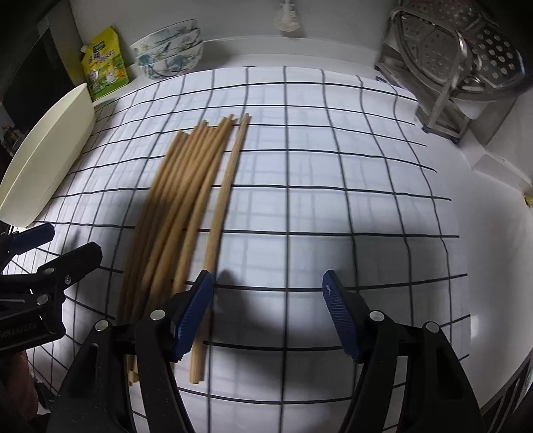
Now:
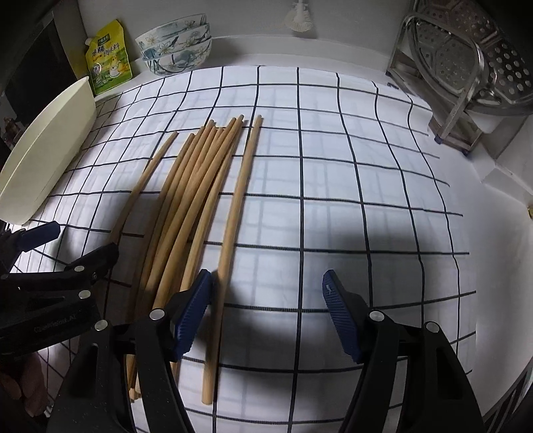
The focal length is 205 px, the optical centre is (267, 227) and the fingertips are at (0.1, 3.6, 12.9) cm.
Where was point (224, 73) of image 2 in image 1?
[215, 76]
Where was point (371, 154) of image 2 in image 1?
[356, 145]
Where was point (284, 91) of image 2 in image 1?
[272, 89]
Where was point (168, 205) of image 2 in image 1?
[164, 198]
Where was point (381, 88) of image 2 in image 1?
[367, 82]
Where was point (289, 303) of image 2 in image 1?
[278, 283]
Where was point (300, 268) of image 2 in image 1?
[287, 250]
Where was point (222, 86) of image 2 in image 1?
[214, 88]
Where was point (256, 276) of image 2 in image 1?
[245, 259]
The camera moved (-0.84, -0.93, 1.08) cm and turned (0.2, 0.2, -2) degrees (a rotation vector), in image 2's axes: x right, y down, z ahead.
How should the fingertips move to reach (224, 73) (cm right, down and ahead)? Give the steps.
Same point in image 1: (215, 76)
Lens distortion: too large to triangulate
Depth: about 19.9 cm
Right of the camera: about -5.4 cm
Down from the camera: about -19.2 cm
From the fingertips = (right, down, depth) - fingertips = (-5.4, -19.2, 19.9) - (0.1, 3.6, 12.9) = (-5.5, -22.8, 7.0) cm
Would the fingertips close on that exact spot? no
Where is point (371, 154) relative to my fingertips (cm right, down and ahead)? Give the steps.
Same point in image 1: (356, 145)
Lens distortion: too large to triangulate
Depth: about 16.5 cm
Right of the camera: about 9.7 cm
Down from the camera: about -6.8 cm
From the fingertips = (right, down, depth) - fingertips = (9.7, -6.8, 16.5) - (0.1, 3.6, 12.9) = (9.6, -10.4, 3.6) cm
Would the fingertips close on that exact spot? no
